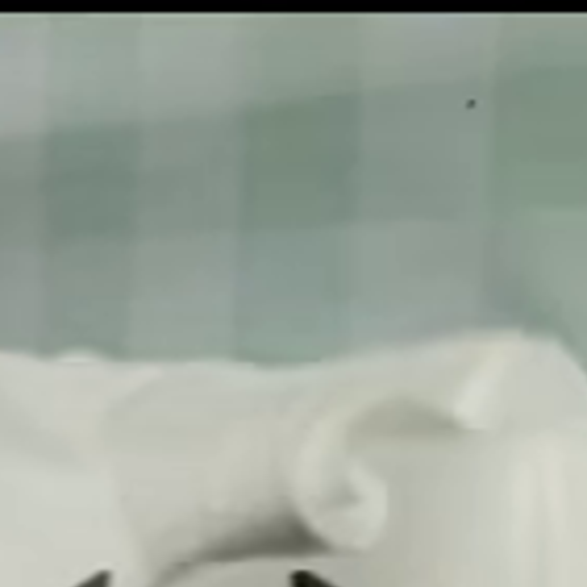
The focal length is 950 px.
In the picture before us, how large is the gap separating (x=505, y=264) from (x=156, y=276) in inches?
4.68

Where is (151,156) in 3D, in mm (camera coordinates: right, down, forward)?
(-50, -48, 338)

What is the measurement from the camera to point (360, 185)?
1.008ft

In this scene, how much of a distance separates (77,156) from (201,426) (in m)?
0.117

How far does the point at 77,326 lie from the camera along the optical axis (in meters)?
0.349

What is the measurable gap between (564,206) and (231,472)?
123mm

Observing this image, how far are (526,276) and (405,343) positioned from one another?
40mm

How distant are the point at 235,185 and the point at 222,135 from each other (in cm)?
1.7

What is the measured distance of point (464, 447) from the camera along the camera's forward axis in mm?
275

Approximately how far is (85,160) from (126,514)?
0.132 meters

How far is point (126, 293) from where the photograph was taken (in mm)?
340

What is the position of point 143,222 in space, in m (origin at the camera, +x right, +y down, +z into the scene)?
(-0.053, -0.025, 0.338)

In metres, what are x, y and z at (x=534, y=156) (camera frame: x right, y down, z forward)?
(0.068, -0.038, 0.287)

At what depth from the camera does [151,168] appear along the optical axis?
13.30 inches

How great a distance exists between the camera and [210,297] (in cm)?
32.5

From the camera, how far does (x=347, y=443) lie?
0.932 feet

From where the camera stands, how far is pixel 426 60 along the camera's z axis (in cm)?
30.2

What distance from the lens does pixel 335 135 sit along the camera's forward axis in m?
0.312
